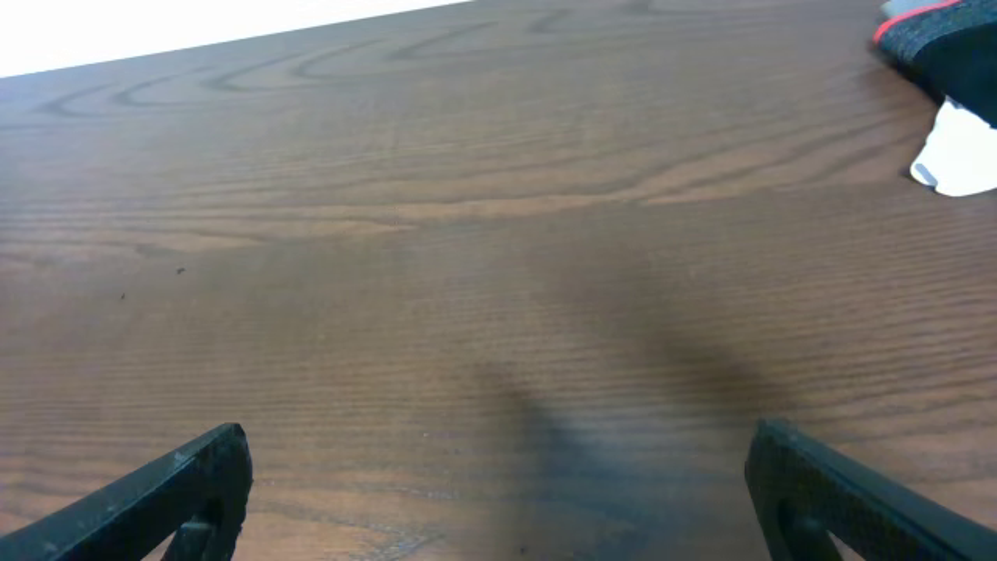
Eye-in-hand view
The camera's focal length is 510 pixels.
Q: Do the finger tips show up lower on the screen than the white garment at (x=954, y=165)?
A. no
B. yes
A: B
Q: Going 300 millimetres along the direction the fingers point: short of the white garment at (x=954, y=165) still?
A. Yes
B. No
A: B
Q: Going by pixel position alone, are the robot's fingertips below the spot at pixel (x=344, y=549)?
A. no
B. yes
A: A
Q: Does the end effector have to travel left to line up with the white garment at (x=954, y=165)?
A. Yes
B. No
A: B
